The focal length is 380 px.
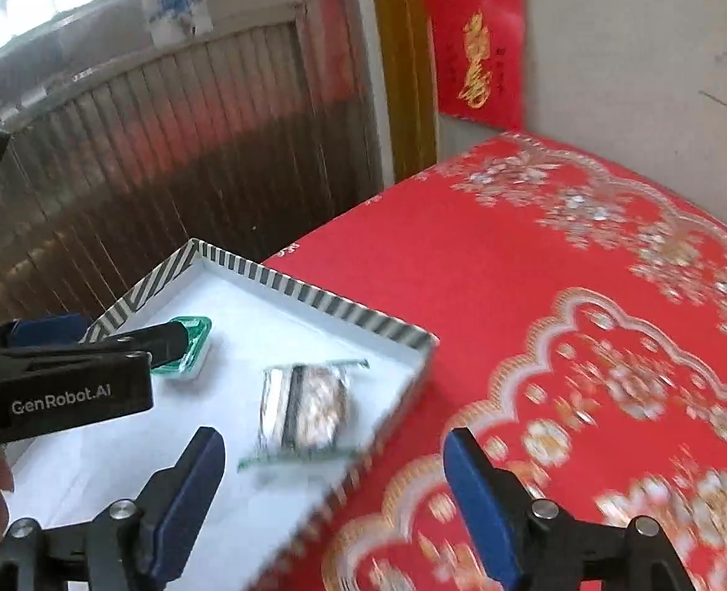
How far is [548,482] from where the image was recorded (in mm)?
168

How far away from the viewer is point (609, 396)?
7.82 inches

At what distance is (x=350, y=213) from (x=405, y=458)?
0.246 metres

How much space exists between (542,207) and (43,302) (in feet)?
1.930

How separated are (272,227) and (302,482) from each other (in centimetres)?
46.0

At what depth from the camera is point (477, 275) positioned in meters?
0.288

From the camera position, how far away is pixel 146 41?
308 mm

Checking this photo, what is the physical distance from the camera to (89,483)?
0.178 m

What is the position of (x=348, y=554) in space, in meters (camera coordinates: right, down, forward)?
(-0.005, 0.124, 0.153)

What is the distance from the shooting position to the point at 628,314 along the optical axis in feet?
0.802

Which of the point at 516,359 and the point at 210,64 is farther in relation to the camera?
the point at 210,64

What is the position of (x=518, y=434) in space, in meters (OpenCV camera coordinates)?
(0.089, 0.075, 0.192)

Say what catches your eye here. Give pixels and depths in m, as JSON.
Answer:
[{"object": "worktop", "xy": [553, 296], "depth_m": 0.265}]

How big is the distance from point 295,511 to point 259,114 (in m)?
0.484

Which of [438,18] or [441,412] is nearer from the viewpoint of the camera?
[441,412]

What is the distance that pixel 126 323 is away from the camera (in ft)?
0.862

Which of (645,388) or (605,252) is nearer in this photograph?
(645,388)

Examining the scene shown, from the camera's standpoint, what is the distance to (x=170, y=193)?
43.3 centimetres
